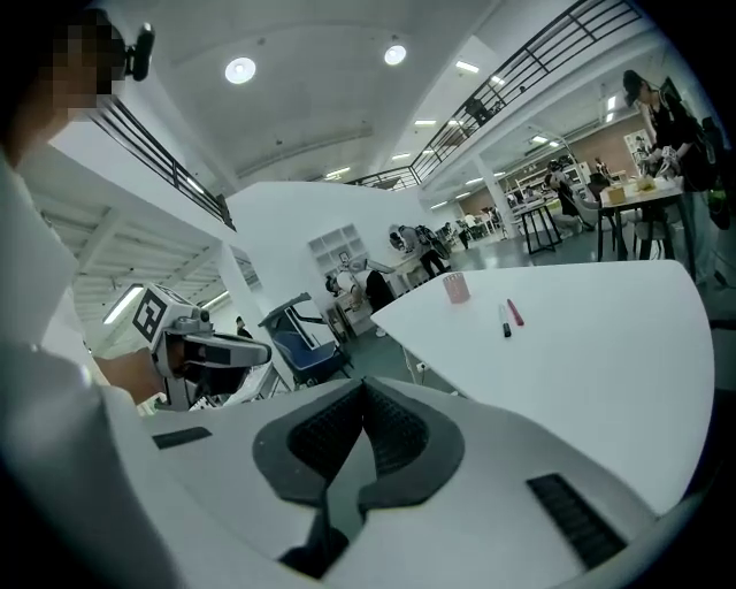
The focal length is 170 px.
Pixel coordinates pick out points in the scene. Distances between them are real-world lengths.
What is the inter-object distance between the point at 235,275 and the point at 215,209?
70.69 inches

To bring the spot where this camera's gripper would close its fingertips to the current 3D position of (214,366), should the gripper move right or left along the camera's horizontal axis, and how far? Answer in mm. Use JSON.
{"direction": "left", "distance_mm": 173}

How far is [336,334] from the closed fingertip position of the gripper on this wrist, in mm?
2860

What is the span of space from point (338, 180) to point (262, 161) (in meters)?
3.606

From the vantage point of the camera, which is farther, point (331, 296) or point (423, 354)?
point (331, 296)

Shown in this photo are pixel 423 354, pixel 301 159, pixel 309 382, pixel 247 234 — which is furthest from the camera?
pixel 301 159

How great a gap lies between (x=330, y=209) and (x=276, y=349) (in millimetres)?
2721

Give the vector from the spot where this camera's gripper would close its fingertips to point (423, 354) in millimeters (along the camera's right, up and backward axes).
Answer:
(171, -124, -346)

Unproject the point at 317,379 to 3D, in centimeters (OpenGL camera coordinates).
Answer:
(-57.2, -108.6, -197.5)

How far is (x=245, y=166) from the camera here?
4.265 m

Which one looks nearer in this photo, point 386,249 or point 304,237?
point 304,237

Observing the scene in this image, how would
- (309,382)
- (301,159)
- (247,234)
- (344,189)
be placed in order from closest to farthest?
(309,382), (247,234), (344,189), (301,159)

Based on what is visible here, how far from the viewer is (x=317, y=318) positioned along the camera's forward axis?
2.169 m

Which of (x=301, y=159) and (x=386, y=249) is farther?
(x=301, y=159)

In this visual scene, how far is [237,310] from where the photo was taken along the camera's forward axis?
213.3 centimetres

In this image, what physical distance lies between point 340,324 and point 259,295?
1.882 m

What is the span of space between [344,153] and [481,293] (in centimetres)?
804.2

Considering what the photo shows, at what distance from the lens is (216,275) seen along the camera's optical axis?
3455 millimetres

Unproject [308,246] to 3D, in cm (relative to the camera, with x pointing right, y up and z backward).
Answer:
(-102.9, 81.8, -308.5)

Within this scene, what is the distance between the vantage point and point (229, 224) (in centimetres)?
295.2

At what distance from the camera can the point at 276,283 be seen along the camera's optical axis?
2.958 meters

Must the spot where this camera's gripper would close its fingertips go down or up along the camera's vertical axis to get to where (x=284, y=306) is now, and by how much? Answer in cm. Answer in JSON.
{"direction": "down", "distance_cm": 13.1}

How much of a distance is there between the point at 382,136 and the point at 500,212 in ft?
17.537

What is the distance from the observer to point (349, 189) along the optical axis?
3.459 m

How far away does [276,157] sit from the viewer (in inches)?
183.88

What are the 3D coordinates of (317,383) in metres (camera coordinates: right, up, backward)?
(-0.575, -1.148, -1.970)

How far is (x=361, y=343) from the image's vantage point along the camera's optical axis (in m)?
2.586
